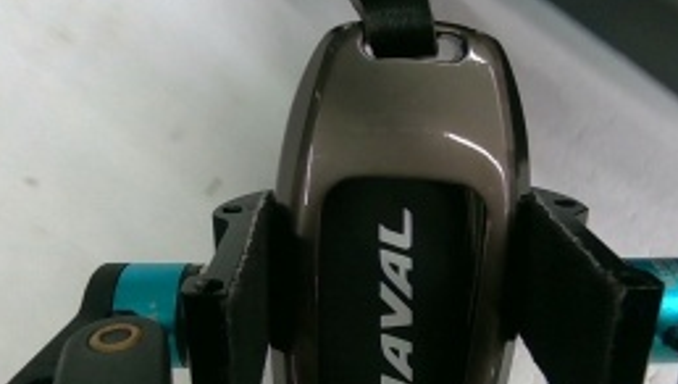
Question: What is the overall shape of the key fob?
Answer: Elongated with rounded corners

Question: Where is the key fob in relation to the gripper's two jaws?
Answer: The key fob is between the gripper's two black jaws.

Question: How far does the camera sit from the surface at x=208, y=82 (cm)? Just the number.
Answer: 13.3

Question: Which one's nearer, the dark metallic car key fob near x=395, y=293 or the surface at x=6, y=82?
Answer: dark metallic car key fob near x=395, y=293

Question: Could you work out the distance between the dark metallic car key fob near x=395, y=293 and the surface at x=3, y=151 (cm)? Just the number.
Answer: 10.7

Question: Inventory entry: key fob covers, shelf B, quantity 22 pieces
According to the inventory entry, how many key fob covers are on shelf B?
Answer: The inventory entry lists 22 pieces on shelf B.

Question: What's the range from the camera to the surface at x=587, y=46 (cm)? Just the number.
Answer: 12.9

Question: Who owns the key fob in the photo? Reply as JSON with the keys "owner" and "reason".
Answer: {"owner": null, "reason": "The photo doesn't show who owns the key fob, so I can't tell."}

